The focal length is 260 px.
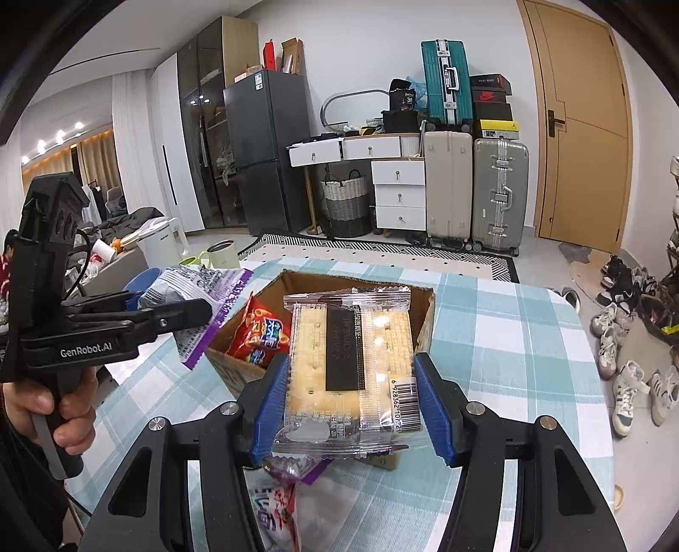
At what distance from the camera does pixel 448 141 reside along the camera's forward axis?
1.601 metres

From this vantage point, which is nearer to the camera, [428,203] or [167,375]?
[167,375]

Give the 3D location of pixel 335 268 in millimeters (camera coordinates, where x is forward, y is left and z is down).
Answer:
(744, 45, -78)

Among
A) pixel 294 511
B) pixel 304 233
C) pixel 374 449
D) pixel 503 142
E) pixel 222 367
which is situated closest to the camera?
pixel 374 449

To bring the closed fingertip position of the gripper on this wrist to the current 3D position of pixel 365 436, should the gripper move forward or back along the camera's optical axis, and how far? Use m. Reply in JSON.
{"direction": "back", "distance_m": 0.028}

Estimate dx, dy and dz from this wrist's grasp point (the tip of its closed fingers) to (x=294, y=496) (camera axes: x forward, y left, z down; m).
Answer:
(0.074, 0.059, 0.166)

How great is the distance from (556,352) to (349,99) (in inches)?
112.33

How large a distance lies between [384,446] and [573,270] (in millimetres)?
2477

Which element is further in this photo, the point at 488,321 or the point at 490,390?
the point at 488,321

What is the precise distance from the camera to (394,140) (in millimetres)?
1808

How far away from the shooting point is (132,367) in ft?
1.277

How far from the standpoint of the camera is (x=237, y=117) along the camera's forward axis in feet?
7.016

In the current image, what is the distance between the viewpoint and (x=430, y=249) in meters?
2.030

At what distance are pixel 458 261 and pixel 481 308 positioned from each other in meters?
1.482

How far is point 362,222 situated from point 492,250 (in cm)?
124.3

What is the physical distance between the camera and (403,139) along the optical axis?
1.798m

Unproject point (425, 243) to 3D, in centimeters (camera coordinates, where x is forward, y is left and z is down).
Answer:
(214.3, -62.6, -44.0)

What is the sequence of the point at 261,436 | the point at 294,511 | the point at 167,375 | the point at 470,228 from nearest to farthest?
1. the point at 261,436
2. the point at 294,511
3. the point at 167,375
4. the point at 470,228

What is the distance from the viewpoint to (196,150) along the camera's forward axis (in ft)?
8.956

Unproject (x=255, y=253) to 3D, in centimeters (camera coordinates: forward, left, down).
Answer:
(243.0, 94.6, -41.2)

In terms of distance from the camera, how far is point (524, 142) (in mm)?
1991

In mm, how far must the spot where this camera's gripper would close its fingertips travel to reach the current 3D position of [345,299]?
37

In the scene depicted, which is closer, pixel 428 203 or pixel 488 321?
pixel 488 321

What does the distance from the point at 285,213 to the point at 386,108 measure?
1505mm

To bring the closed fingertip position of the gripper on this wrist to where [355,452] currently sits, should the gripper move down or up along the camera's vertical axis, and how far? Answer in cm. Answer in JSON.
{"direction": "down", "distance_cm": 3.4}

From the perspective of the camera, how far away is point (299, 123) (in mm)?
2333

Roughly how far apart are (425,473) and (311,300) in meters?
0.230
